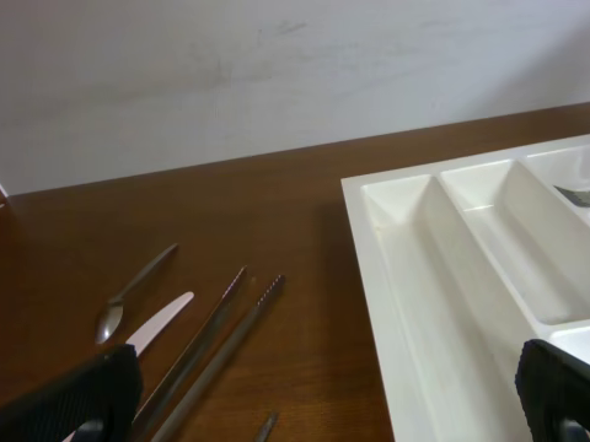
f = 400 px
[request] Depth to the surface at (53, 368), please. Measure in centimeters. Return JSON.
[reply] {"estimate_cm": 34.9}
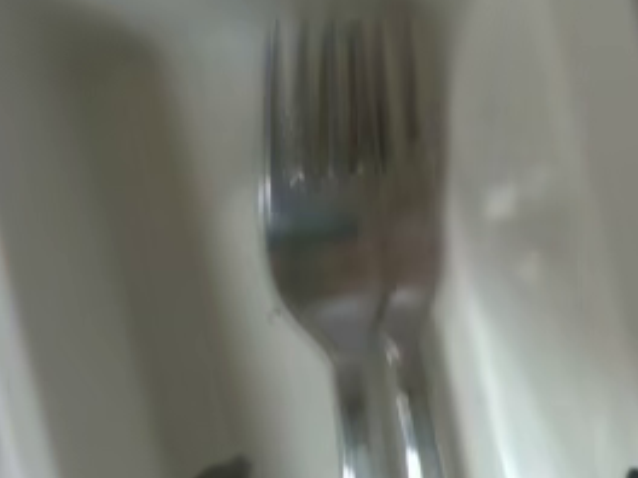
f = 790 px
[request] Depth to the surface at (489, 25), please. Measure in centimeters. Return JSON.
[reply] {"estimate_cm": 16.0}
